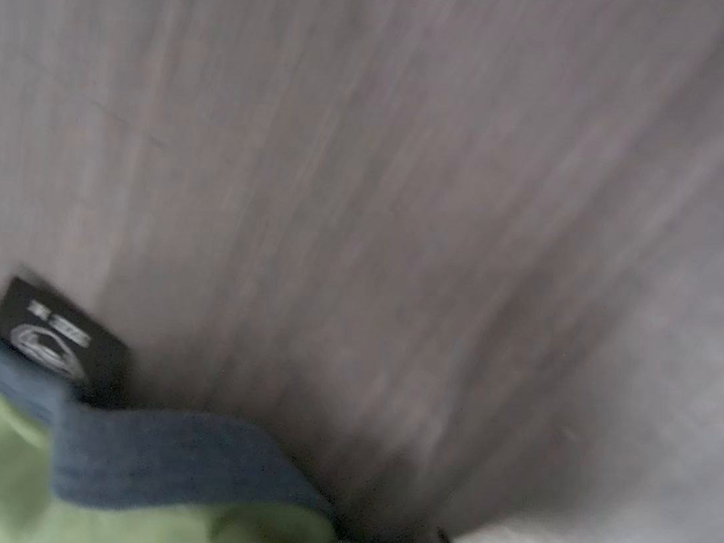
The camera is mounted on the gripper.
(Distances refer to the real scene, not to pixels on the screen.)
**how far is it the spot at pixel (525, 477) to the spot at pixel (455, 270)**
41 mm.

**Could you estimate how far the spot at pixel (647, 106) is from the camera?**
64 mm.

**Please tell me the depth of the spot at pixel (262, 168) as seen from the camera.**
88 mm.

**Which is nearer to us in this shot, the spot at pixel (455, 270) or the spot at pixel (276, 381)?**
The spot at pixel (455, 270).

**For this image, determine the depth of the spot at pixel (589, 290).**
73 mm.

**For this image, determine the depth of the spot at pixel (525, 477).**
86 mm.

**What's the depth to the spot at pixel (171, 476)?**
92 mm.

